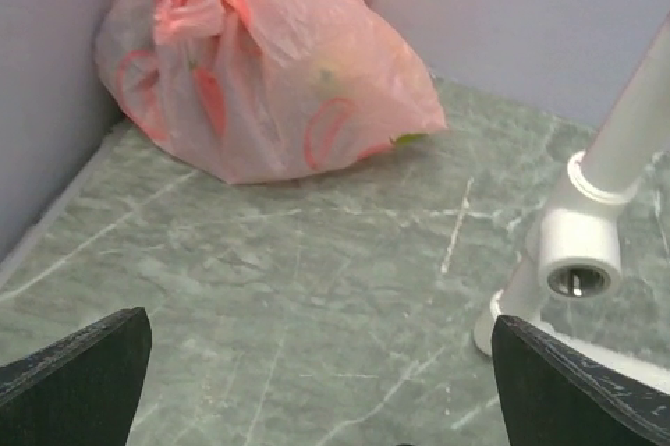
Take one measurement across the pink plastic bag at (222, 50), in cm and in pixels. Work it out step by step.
True span: about 24.5 cm
Edge pixels: (96, 50), (411, 50)
Apparent span = 411 - 96 = 315 px
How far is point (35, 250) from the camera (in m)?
0.417
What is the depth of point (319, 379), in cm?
39.1
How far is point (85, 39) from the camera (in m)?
0.460
